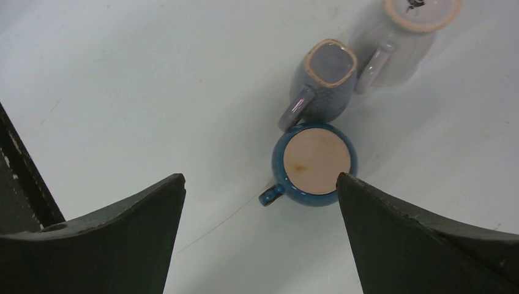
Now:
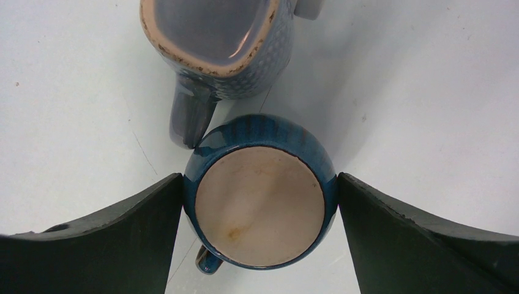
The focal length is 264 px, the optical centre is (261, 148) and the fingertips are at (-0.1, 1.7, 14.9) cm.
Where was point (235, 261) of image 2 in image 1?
[294, 185]
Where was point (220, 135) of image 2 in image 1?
[306, 122]
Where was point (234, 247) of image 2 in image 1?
[296, 176]
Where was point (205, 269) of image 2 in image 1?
[266, 198]
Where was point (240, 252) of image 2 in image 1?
[298, 181]
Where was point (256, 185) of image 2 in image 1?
[319, 147]
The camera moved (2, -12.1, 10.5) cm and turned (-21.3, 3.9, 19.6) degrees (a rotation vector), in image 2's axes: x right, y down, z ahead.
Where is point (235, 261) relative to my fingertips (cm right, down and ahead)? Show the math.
In image 1: (294, 185)
Lens distortion: small
Without the rotation = (294, 185) rotated by (21.3, -3.9, -19.6) degrees = (270, 77)
Parallax in y = 77 - 261 = -184 px
Pixels from centre = 77 - 148 = -71 px
Depth = (focal length * move down - pixels from centre * move ahead) / parallax = (264 * (-12.1) - (-71) * 10.5) / (-184) = (-3194.4 - (-745.5)) / (-184) = -2448.9 / (-184) = 13.3 cm
Right of the camera = (x - centre x) * depth / focal length = (235 - 261) * 13.3 / 264 = -1.3 cm
Down from the camera = (y - centre y) * depth / focal length = (261 - 148) * 13.3 / 264 = 5.7 cm
From the fingertips = (right, down, depth) - fingertips = (-1.3, 5.7, 13.3) - (-0.1, 1.7, 14.9) = (-1.2, 4.0, -1.6) cm
Between the fingers? maybe
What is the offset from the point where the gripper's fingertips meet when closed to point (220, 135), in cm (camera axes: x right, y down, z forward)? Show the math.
In image 1: (306, 122)
Lens distortion: small
Without the rotation = (306, 122) rotated by (21.3, -3.9, -19.6) degrees = (262, 4)
Parallax in y = 4 - 135 = -131 px
Pixels from centre = 4 - 148 = -144 px
Depth = (focal length * move down - pixels from centre * move ahead) / parallax = (264 * (-12.1) - (-144) * 10.5) / (-131) = (-3194.4 - (-1512)) / (-131) = -1682.4 / (-131) = 12.8 cm
Right of the camera = (x - centre x) * depth / focal length = (220 - 261) * 12.8 / 264 = -2.0 cm
Down from the camera = (y - centre y) * depth / focal length = (135 - 148) * 12.8 / 264 = -0.6 cm
From the fingertips = (right, down, depth) - fingertips = (-2.0, -0.6, 12.8) - (-0.1, 1.7, 14.9) = (-1.9, -2.3, -2.1) cm
Between the fingers? no
